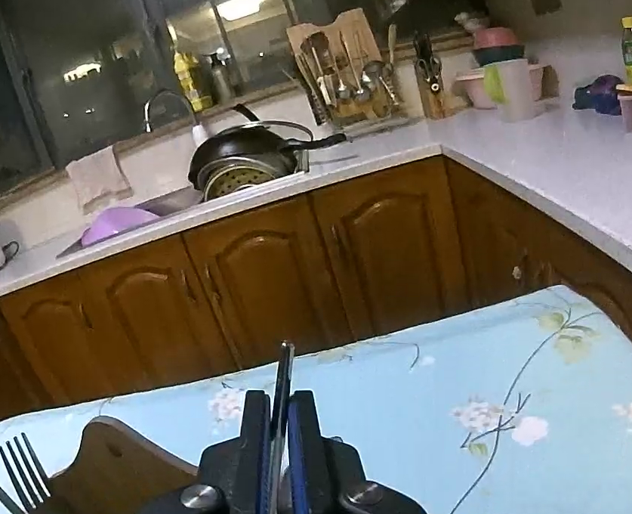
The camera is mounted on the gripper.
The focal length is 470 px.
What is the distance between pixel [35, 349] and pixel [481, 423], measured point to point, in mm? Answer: 1408
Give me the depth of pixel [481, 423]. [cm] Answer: 32.7
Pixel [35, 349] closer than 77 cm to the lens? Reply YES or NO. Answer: NO
